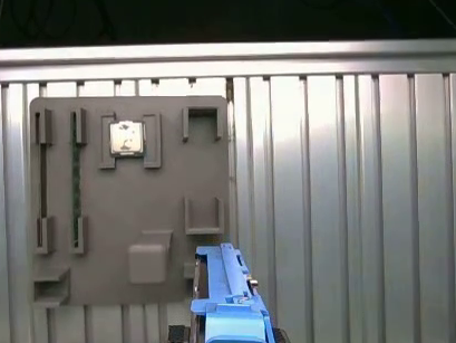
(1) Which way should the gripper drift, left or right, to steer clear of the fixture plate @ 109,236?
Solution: right
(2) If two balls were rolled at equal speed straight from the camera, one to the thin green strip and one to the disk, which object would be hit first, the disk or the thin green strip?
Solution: the disk
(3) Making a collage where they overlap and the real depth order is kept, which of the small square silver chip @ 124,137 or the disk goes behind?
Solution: the small square silver chip
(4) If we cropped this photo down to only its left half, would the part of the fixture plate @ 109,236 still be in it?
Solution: yes
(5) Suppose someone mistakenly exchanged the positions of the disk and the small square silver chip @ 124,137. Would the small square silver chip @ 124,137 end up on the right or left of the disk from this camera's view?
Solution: right
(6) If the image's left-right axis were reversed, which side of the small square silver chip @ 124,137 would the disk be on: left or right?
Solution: left
